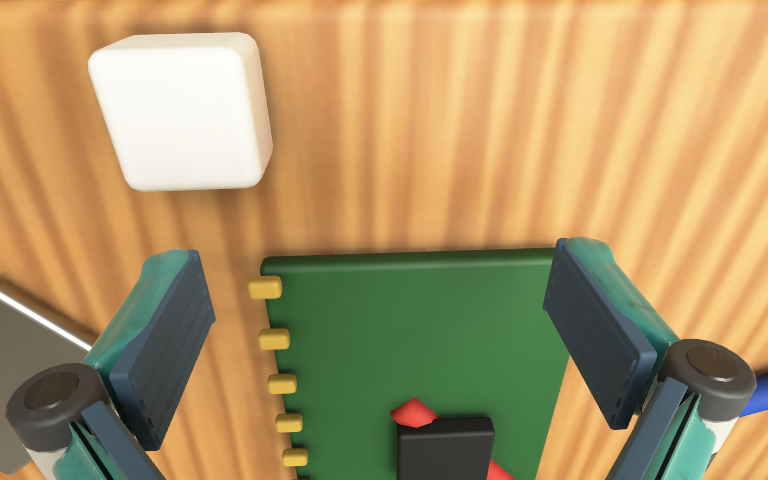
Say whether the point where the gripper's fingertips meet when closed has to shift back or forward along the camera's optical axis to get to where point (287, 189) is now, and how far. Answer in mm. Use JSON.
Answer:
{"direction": "forward", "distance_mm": 36}

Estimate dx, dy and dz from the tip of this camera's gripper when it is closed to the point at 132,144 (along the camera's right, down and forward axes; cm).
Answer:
(-6.8, -3.7, -0.6)

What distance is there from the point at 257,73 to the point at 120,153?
4.4 cm

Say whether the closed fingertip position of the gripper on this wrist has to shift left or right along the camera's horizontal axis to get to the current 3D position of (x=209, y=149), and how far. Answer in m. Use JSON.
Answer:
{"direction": "left", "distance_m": 0.047}

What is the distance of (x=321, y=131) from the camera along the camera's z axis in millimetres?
162

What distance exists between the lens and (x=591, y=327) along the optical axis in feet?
0.368

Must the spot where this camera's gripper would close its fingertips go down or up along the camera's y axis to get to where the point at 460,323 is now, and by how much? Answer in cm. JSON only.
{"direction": "down", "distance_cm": 2.4}

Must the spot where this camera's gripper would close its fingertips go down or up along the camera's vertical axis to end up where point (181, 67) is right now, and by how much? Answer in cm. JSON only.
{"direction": "up", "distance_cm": 5.4}

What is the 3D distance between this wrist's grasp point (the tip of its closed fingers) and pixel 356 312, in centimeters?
5.9

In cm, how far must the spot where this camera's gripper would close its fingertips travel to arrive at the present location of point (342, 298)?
5.5

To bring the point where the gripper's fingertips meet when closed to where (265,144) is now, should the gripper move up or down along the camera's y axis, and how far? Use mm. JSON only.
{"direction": "up", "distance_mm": 40}

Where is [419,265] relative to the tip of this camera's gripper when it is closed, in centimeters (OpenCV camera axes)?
(1.5, -0.1, 4.5)

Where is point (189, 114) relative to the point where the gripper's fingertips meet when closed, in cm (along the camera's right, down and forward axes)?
(-5.0, -4.4, -0.9)

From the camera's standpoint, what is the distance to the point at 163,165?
0.439ft

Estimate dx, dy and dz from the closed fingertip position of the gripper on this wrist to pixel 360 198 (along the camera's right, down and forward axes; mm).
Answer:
(-8, -26, 40)

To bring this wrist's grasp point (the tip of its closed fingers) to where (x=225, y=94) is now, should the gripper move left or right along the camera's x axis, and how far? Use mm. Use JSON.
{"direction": "left", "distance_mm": 40}

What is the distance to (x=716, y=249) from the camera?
0.641 feet

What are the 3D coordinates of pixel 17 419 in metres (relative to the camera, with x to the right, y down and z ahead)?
(-0.062, 0.031, 0.081)

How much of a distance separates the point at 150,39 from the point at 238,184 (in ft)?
0.149
